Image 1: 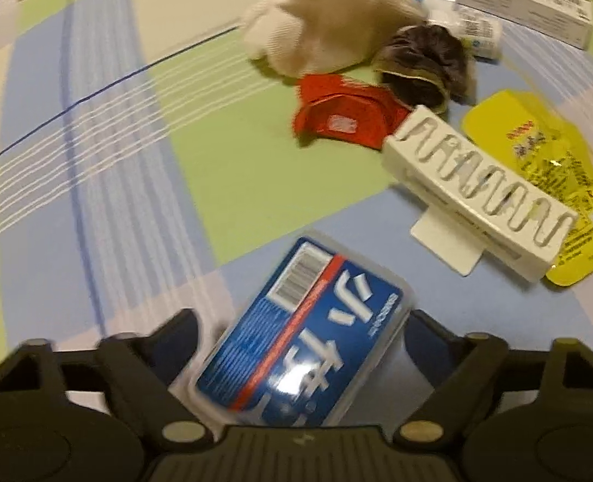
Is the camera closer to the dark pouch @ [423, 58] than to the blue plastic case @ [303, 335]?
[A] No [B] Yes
[A] No
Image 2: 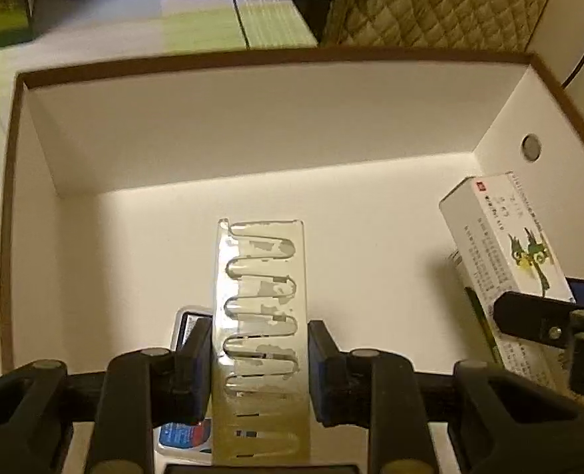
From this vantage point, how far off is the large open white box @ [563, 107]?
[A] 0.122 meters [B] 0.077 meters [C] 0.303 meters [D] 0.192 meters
[C] 0.303 meters
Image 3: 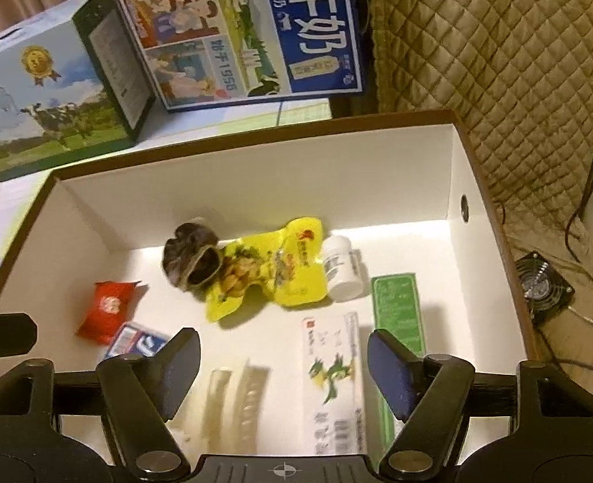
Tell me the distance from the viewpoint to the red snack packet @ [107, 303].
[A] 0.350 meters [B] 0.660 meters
[A] 0.350 meters
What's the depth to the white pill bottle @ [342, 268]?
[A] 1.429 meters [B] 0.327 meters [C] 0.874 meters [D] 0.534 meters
[B] 0.327 meters
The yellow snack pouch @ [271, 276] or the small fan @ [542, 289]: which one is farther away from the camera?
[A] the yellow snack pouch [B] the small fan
[B] the small fan
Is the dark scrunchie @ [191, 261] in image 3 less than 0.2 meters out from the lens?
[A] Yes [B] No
[B] No
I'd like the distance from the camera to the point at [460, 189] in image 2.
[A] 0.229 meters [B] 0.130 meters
[A] 0.229 meters
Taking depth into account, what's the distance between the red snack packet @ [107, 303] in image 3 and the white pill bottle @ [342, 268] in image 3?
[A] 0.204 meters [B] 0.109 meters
[A] 0.204 meters
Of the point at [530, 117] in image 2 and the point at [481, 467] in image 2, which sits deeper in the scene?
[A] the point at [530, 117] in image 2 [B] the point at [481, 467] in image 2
[A] the point at [530, 117] in image 2
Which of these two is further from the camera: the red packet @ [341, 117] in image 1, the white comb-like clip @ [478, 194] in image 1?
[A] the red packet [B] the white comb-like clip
[A] the red packet
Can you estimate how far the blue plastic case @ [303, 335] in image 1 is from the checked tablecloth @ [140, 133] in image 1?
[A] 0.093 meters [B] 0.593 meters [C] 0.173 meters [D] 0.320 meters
[C] 0.173 meters
